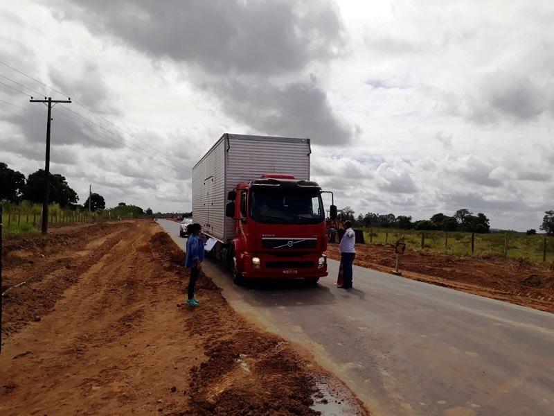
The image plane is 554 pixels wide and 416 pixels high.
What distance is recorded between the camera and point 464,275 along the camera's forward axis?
17094 millimetres

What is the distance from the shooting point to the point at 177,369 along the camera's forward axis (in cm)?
538

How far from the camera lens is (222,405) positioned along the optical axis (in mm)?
4250

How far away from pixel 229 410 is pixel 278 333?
3.04 m

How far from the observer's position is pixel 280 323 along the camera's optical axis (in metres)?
7.84

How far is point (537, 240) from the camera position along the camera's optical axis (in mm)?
36250

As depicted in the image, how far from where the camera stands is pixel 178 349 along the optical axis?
622 cm

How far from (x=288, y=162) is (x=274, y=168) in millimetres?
473

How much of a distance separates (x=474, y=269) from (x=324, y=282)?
9.09 meters

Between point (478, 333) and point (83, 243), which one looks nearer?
point (478, 333)

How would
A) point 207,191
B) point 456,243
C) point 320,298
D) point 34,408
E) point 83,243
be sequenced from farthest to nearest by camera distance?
point 456,243, point 83,243, point 207,191, point 320,298, point 34,408

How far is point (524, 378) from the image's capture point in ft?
17.6

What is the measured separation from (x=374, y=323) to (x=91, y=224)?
49.2m

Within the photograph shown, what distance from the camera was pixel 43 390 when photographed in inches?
202

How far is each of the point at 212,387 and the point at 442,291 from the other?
931 cm

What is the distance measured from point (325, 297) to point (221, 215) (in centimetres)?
452

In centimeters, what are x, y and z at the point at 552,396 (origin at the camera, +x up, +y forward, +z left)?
(-213, 485, -311)

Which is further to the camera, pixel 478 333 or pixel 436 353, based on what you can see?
pixel 478 333

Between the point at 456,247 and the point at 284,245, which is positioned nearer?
the point at 284,245

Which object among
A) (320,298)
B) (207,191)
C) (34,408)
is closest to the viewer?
(34,408)

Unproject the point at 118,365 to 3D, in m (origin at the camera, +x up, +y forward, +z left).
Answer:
(-2.11, 5.78, 2.12)

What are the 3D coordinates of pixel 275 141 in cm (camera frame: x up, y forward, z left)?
(201, 1297, 3)

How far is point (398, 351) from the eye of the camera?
6.21 m
